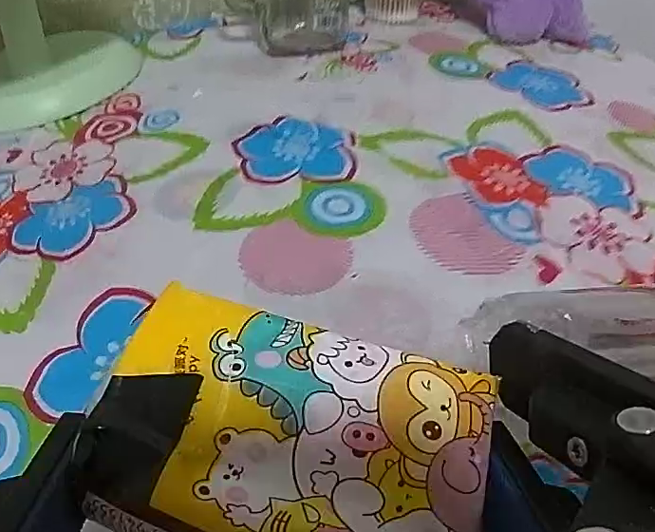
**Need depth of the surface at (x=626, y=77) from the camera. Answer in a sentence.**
The surface at (x=626, y=77) appears at a camera distance of 0.454 m.

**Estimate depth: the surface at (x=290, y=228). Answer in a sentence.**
The camera is separated from the surface at (x=290, y=228) by 0.290 m.

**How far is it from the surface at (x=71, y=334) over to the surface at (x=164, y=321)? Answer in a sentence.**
From the surface at (x=71, y=334) to the surface at (x=164, y=321) it is 0.150 m.

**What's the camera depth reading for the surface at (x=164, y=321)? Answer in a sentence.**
The estimated depth of the surface at (x=164, y=321) from the camera is 0.110 m.

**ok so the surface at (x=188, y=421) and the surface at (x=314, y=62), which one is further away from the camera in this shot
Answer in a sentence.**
Comparing the surface at (x=188, y=421) with the surface at (x=314, y=62), the object at greater depth is the surface at (x=314, y=62).

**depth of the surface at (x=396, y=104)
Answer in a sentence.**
Relative to the camera, the surface at (x=396, y=104) sits at a depth of 0.395 m.

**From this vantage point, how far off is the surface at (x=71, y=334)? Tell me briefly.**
The depth of the surface at (x=71, y=334) is 0.236 m.

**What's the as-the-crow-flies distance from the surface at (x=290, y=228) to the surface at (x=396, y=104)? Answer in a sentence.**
The segment joining the surface at (x=290, y=228) and the surface at (x=396, y=104) has a length of 0.155 m.

